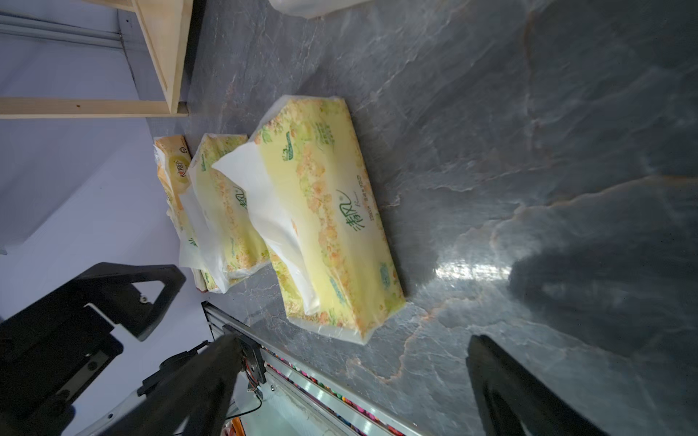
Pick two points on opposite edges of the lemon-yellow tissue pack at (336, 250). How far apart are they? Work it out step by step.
Actual size ~ 12.3 cm
Edge pixels: (267, 112), (375, 328)
Size in the image = sqrt((375 - 267)**2 + (328 - 112)**2) = 241 px
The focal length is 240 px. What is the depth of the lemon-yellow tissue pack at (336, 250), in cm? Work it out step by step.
Distance from the camera = focal length * actual size / size in the image = 240 * 12.3 / 241 = 12.2 cm
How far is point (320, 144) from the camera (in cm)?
12.3
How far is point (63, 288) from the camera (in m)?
0.175
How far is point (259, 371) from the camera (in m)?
0.400
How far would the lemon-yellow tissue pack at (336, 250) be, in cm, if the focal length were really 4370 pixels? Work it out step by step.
Distance from the camera = focal length * actual size / size in the image = 4370 * 12.3 / 241 = 223.0 cm
